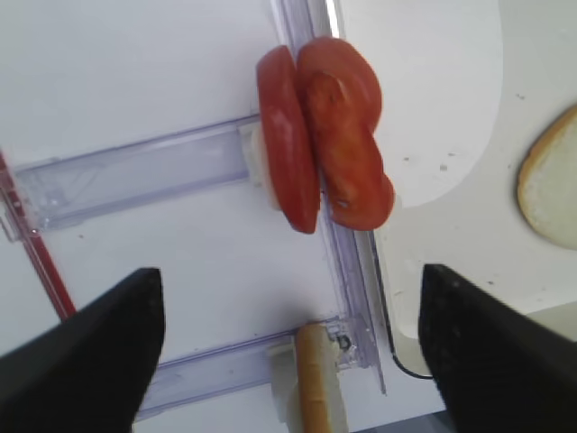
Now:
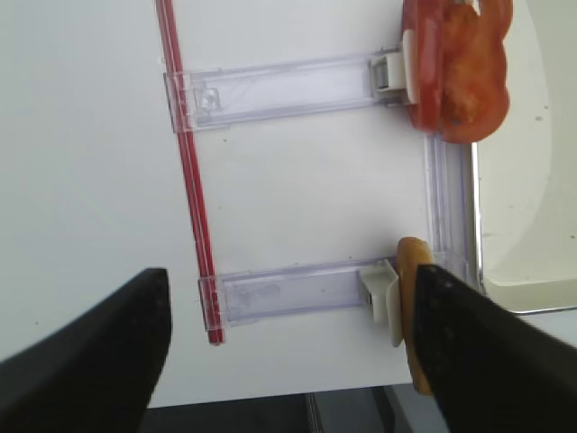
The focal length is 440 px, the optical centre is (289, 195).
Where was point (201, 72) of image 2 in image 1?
[30, 167]
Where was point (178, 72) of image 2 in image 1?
[2, 171]
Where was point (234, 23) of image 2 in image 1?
[58, 103]
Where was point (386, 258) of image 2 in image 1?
[292, 333]
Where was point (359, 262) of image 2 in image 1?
[266, 339]
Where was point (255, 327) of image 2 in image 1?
[164, 415]
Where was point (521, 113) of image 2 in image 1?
[423, 164]
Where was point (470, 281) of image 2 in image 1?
[385, 345]
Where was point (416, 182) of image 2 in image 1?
[316, 251]
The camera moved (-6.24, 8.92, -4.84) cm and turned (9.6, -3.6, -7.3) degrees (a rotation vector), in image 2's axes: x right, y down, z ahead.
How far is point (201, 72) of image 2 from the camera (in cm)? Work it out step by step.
Same point in image 1: (30, 167)
Lens distortion: small
With the camera's turn undone = (30, 167) rotated by (-9.6, 3.6, 7.3) degrees = (67, 211)
Shift in y = 211 - 72 = 139 px
Pixels from centre = 211 - 195 = 16 px
Depth = (focal length · move down - pixels from centre · move ahead) / shift = (440 · 8.92 - 16 · (-4.84)) / 139 = (3924.8 - (-77.44)) / 139 = 4002.24 / 139 = 28.8 cm
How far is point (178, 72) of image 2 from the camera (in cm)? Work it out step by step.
Same point in image 1: (2, 171)
Lens distortion: small
With the camera's turn undone = (2, 171) rotated by (-9.6, 3.6, 7.3) degrees = (41, 211)
Shift in y = 211 - 72 = 139 px
Pixels from centre = 211 - 195 = 16 px
Depth = (focal length · move down - pixels from centre · move ahead) / shift = (440 · 8.92 - 16 · (-4.84)) / 139 = (3924.8 - (-77.44)) / 139 = 4002.24 / 139 = 28.8 cm
